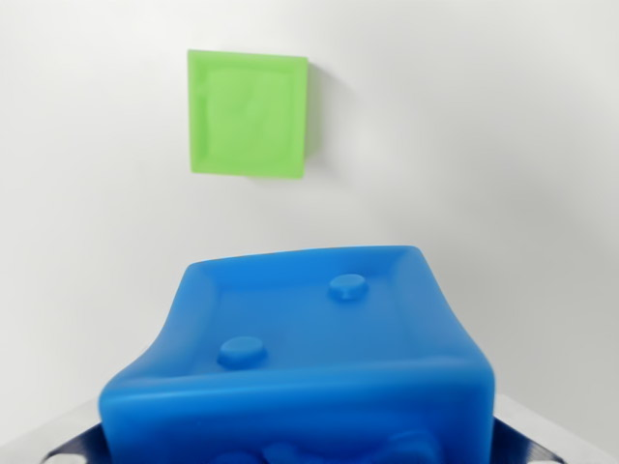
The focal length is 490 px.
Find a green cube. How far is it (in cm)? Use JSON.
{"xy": [249, 114], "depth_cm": 22.9}
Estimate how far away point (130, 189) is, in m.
0.286
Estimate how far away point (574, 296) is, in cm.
30.6
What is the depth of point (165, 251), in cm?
29.7
